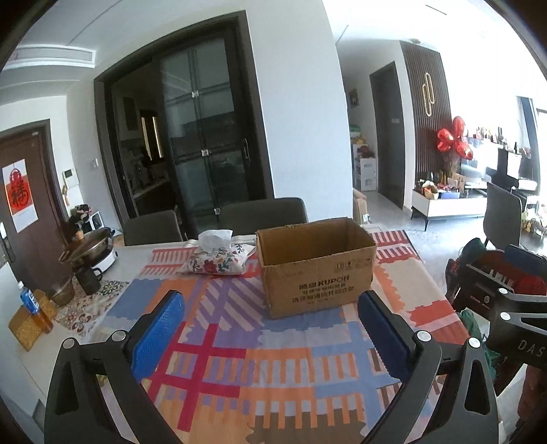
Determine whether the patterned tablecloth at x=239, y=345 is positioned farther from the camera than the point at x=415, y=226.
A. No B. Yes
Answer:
A
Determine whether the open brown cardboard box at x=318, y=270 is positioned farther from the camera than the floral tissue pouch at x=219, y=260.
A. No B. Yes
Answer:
A
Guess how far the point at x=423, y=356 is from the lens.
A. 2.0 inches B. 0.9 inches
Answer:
A
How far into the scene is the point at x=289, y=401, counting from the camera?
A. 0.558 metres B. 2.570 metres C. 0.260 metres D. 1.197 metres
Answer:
C
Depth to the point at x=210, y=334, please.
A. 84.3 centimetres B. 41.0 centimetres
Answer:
B
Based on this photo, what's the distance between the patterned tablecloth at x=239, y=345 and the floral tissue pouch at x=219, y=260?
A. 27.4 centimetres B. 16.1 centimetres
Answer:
A
